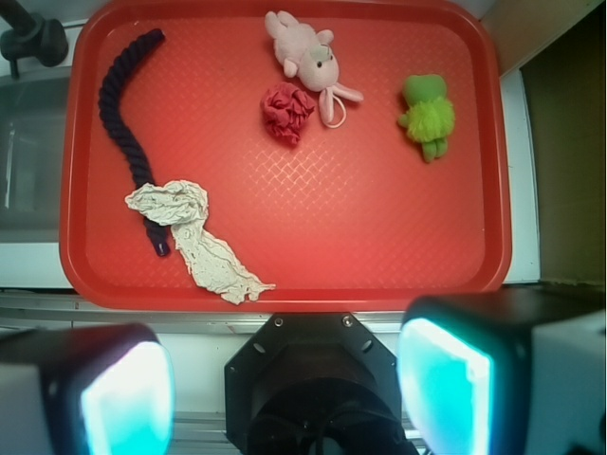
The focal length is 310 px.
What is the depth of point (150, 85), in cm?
29.4
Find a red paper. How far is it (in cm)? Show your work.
Location: (287, 114)
Endpoints: (272, 135), (297, 87)
Apparent span = sqrt((297 - 272)^2 + (135 - 87)^2) = 54 px
Physical span: about 4.7 cm
Distance = focal length * physical span / apparent span = 310 * 4.7 / 54 = 27.0 cm
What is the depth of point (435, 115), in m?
0.263
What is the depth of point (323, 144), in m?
0.293
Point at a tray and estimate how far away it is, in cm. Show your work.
Location: (378, 237)
Endpoints: (64, 155), (505, 155)
Apparent span = 505 - 64 = 441 px
Physical span: about 41.0 cm
Distance = focal length * physical span / apparent span = 310 * 41.0 / 441 = 28.8 cm
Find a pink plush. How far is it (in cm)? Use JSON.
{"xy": [311, 58], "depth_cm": 26.6}
